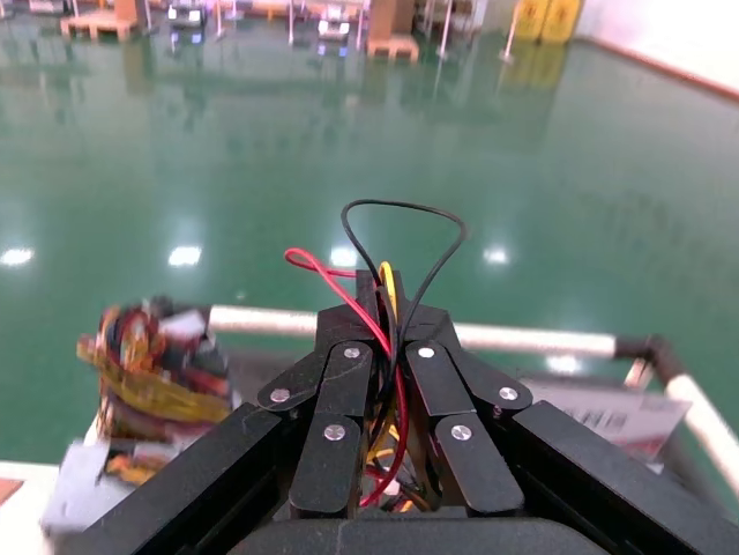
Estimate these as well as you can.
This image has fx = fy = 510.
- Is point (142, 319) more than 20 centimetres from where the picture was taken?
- yes
